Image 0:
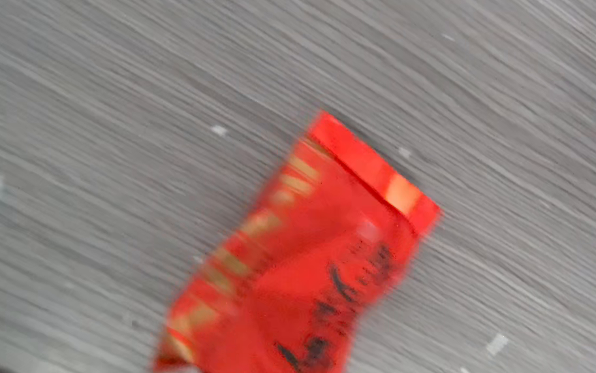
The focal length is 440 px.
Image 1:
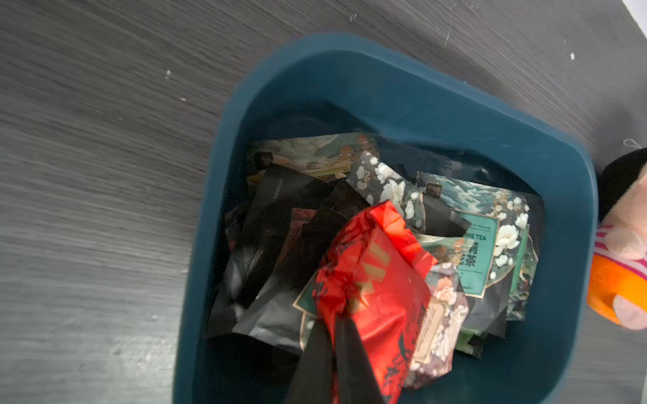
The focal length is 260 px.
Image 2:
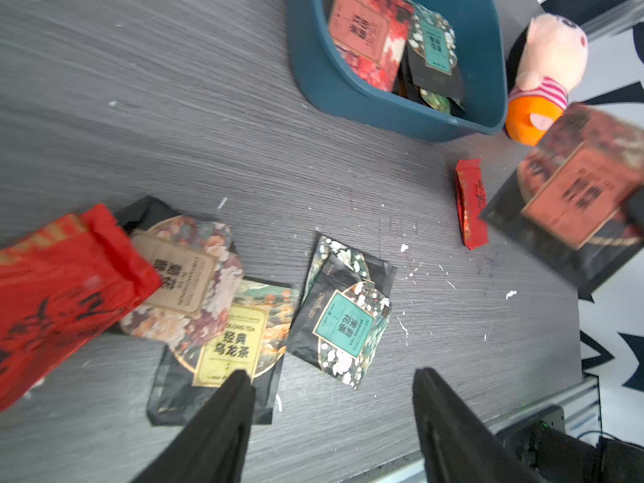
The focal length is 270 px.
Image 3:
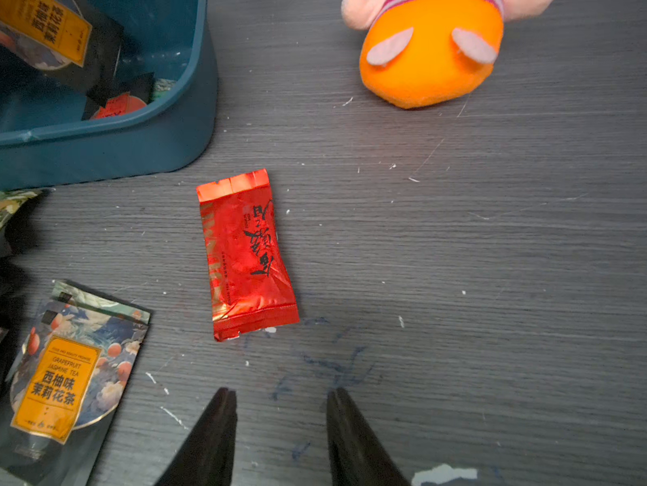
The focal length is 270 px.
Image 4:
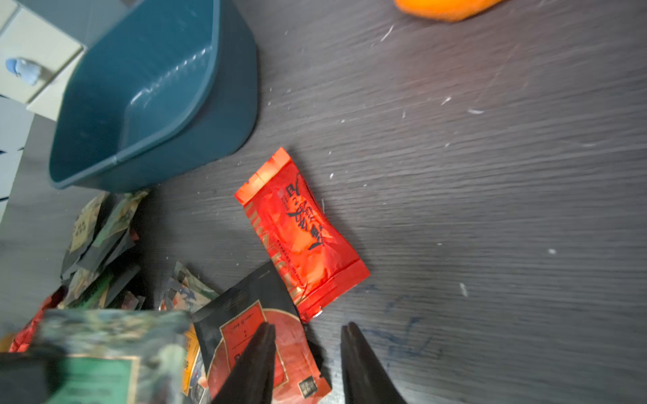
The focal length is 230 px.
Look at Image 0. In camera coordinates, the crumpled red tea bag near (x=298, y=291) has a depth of 13.3 cm.
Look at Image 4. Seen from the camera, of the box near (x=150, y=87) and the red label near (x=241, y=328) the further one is the box.
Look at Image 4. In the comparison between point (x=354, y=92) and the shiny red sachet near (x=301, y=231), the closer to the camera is the shiny red sachet near (x=301, y=231).
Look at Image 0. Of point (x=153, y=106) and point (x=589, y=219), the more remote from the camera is point (x=589, y=219).
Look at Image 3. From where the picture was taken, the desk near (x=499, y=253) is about 18.6 cm away.
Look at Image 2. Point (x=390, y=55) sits 22.5 cm from the camera.
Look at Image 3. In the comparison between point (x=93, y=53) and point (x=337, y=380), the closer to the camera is point (x=337, y=380).
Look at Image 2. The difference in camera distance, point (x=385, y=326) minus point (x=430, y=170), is -5.5 cm.
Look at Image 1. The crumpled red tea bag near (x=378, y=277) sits 9.3 cm from the camera.
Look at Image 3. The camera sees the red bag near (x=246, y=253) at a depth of 17.2 cm.
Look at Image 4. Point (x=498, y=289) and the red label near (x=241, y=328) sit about 15.4 cm from each other.
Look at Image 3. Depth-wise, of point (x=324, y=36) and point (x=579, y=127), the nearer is point (x=579, y=127).
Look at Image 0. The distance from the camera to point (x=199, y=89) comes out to 15.6 cm.
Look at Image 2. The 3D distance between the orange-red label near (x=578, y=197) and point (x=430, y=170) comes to 16.9 cm.
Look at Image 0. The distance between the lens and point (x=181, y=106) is 15.4 cm.
